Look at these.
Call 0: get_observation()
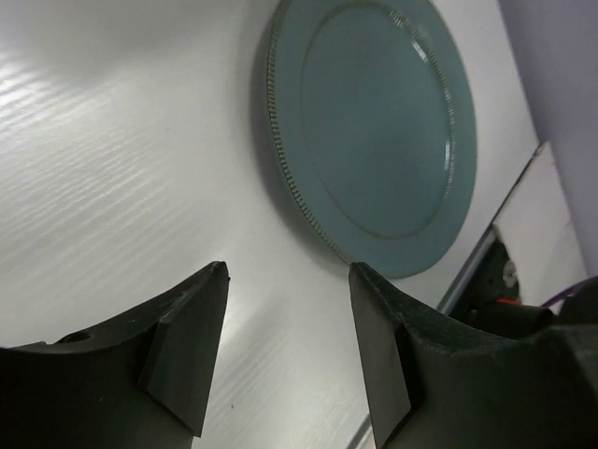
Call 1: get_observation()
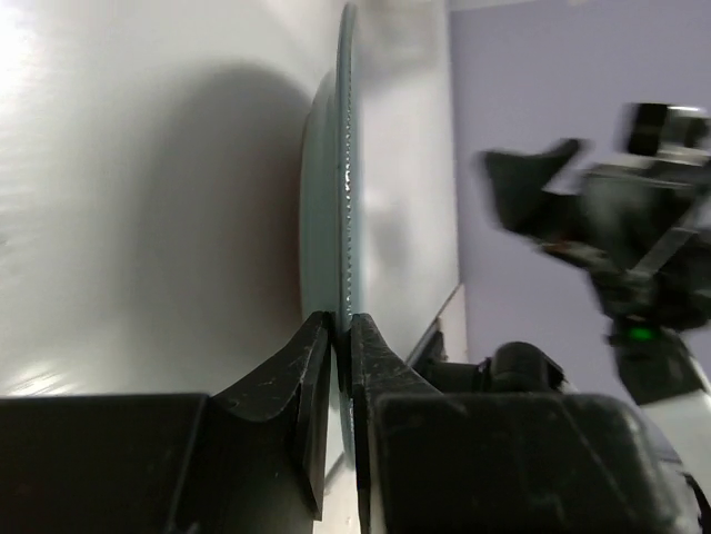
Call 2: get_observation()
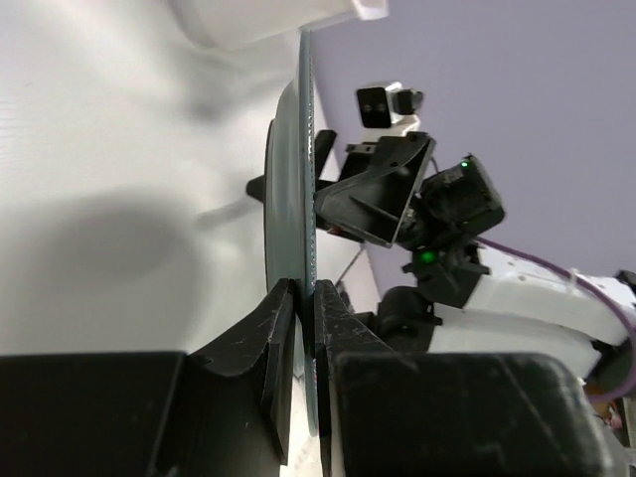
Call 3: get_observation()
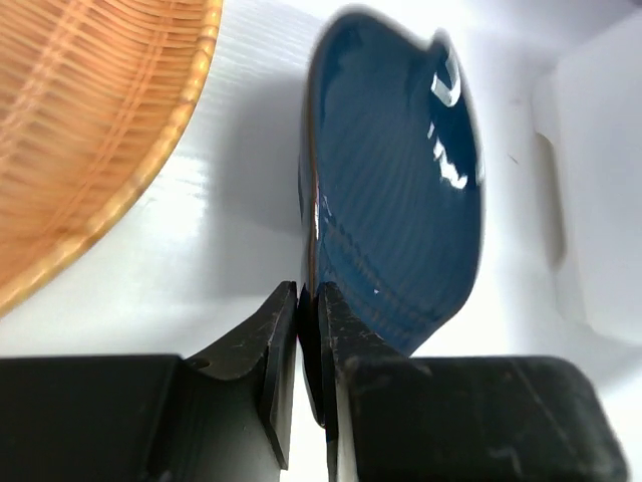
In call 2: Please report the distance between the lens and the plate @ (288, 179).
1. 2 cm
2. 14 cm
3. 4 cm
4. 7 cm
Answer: 2
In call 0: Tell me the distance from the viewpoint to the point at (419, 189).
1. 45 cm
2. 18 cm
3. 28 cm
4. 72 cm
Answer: 3
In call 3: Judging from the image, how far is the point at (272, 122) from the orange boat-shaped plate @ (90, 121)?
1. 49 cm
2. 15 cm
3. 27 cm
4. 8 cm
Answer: 4
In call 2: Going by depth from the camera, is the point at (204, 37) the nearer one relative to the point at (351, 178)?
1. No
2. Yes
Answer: 1
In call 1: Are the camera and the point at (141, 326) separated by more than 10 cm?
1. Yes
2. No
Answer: 1
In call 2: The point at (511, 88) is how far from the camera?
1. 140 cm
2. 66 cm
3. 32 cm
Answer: 2
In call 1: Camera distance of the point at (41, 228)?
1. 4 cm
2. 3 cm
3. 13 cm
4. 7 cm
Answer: 3
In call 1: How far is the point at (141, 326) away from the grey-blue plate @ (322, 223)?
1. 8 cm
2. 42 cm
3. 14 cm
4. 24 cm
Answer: 1
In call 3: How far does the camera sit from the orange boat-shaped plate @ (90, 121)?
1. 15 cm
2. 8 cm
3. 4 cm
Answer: 1
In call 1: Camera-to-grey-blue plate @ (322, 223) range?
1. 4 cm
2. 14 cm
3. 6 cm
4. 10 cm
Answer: 2
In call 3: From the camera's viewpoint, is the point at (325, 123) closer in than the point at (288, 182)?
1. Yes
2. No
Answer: 1
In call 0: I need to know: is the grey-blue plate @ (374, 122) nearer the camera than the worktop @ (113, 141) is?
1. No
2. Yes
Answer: 1
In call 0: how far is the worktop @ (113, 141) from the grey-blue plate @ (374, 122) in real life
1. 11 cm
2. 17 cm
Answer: 2
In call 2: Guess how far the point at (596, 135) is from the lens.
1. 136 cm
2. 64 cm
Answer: 2
